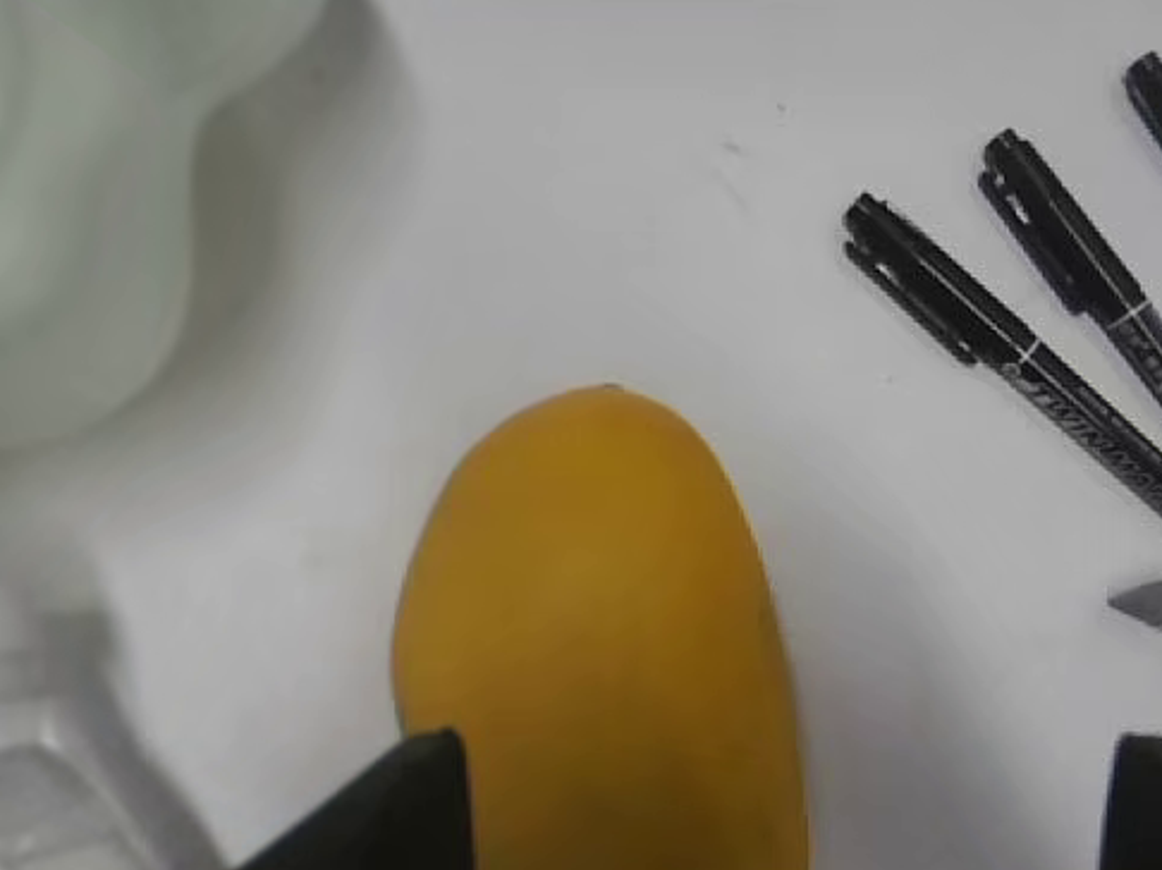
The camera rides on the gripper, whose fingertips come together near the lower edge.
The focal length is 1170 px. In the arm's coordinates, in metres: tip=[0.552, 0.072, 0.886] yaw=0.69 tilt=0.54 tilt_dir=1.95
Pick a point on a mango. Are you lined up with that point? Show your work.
Mango: pixel (603, 739)
Where the gripper would land: (701, 788)
Offset right in the image ~ -0.016 m
Offset up in the image ~ 0.008 m
Image right, in the arm's axes = (cos(yaw), sin(yaw)) = (cos(0.69), sin(0.69)) = (0.771, 0.637)
Image up, in the arm's axes = (-sin(yaw), cos(yaw)) = (-0.637, 0.771)
Move = offset right * image right + offset up * image up = -0.016 * (0.771, 0.637) + 0.008 * (-0.637, 0.771) = (-0.017, -0.004) m
Target = tip + move = (0.552, 0.072) + (-0.017, -0.004) = (0.535, 0.068) m
Distance to move = sqrt((-0.017)**2 + (-0.004)**2) = 0.017 m
Lined up (within 0.02 m)? 0.017 < 0.02, so yes
